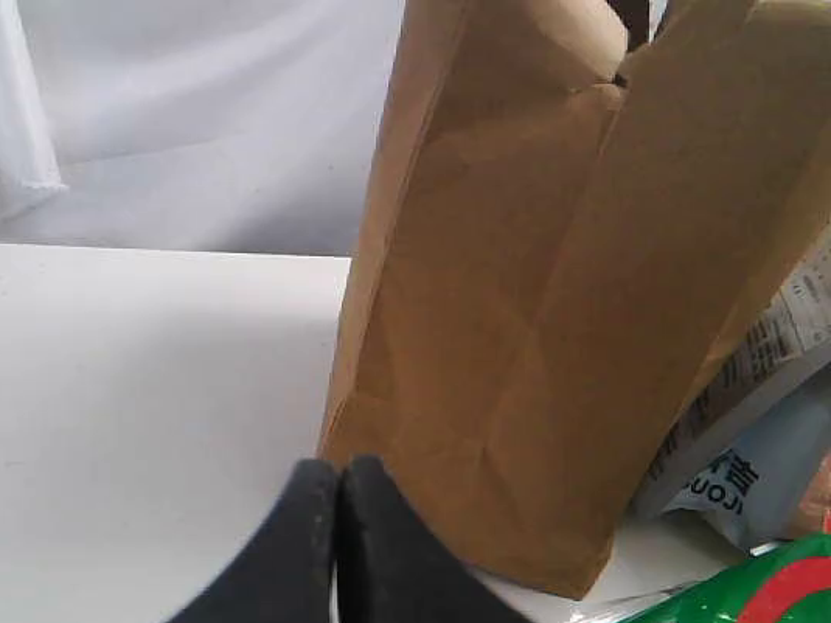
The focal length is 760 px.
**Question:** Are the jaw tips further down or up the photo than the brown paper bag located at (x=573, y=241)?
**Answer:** down

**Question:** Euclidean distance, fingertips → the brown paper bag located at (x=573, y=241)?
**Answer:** ~20.1 cm

